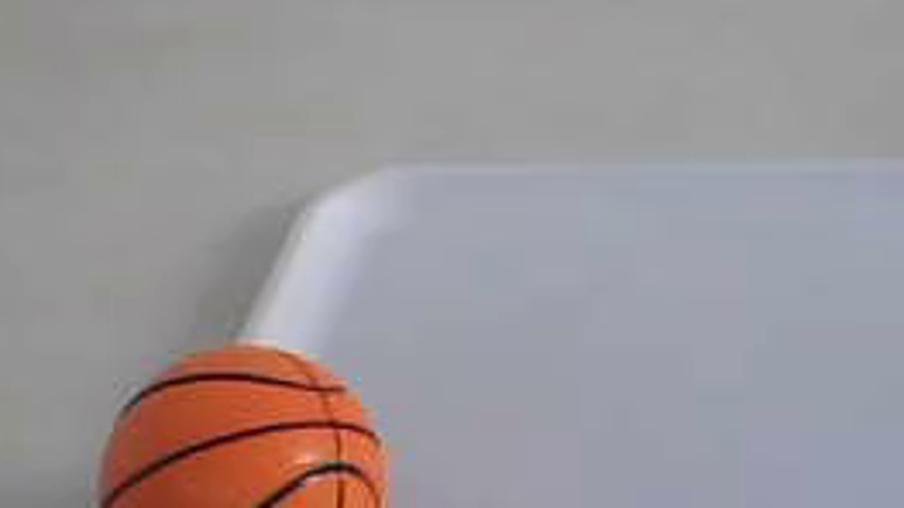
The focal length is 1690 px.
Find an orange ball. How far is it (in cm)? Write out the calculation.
Pixel: (242, 485)
Edge pixels: (101, 487), (386, 487)
Span in the image = 386 - 101 = 285 px
Physical span ≈ 5.8 cm
Distance from the camera = focal length · physical span / span in the image = 1690 · 5.8 / 285 = 34.4 cm
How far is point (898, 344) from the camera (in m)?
0.425
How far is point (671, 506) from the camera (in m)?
0.389
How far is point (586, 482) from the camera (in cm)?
39.8
